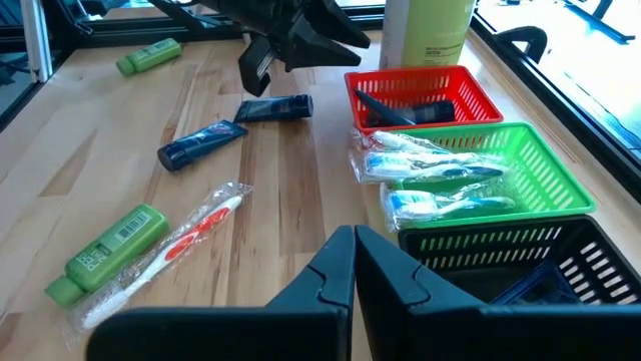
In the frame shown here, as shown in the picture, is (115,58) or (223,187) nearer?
(223,187)

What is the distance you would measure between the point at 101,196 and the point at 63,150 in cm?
10.8

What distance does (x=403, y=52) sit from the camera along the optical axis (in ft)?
1.310

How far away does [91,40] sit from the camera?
562mm

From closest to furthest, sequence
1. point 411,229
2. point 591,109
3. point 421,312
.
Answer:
point 421,312
point 411,229
point 591,109

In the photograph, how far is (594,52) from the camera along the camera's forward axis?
7.126 ft

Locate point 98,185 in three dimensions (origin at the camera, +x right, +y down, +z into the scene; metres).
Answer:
(-0.250, 0.004, 0.353)

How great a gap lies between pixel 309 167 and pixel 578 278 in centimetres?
26.1

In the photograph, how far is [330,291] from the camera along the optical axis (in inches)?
2.46

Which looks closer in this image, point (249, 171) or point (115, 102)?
point (249, 171)

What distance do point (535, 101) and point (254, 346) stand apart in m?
0.521

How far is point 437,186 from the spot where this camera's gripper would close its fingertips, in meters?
0.199

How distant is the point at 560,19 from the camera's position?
2.543 metres

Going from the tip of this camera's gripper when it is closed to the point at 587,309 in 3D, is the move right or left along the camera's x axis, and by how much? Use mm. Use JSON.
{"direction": "right", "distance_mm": 18}

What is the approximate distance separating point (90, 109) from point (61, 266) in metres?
0.253

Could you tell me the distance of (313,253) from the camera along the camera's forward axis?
0.293 meters

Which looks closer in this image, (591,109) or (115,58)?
(591,109)

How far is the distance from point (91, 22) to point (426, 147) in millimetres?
641

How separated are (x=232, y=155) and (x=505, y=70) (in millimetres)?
428

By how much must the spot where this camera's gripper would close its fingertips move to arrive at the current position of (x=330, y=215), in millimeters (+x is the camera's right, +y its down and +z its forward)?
(-8, 15, 212)

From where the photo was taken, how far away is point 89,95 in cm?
46.9

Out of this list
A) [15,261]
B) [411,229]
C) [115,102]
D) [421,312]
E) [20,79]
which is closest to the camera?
[421,312]

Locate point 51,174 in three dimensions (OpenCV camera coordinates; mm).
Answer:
(-312, -7, 364)

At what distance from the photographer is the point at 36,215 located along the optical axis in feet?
1.072

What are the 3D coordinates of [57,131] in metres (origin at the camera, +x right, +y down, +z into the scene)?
(-0.347, -0.063, 0.414)

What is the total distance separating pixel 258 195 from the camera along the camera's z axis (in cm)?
34.0

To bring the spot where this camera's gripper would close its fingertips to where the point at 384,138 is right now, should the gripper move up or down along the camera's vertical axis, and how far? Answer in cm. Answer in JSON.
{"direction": "up", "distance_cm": 5.5}
